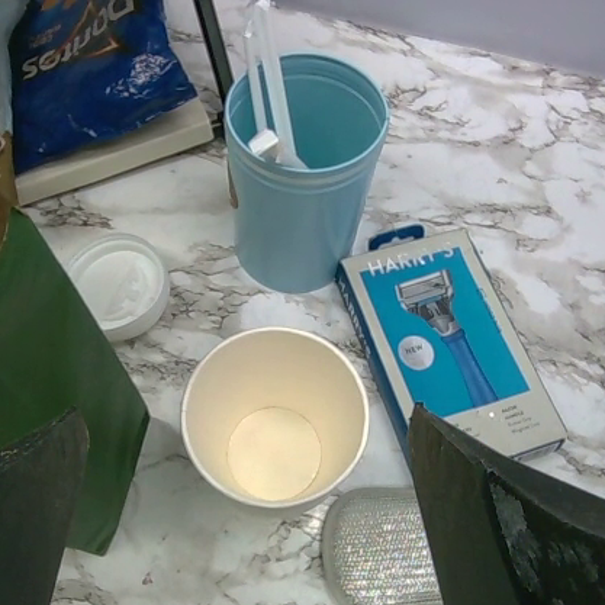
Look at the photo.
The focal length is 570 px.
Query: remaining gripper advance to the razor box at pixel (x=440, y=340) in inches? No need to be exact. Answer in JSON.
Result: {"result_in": 8}
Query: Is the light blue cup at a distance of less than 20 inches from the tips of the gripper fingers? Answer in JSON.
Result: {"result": true}
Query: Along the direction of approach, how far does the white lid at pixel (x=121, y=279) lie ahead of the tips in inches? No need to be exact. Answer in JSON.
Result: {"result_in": 11}
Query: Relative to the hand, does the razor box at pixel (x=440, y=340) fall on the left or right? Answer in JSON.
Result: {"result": "right"}
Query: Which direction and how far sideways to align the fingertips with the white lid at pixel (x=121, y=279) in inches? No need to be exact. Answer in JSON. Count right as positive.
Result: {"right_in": -4}
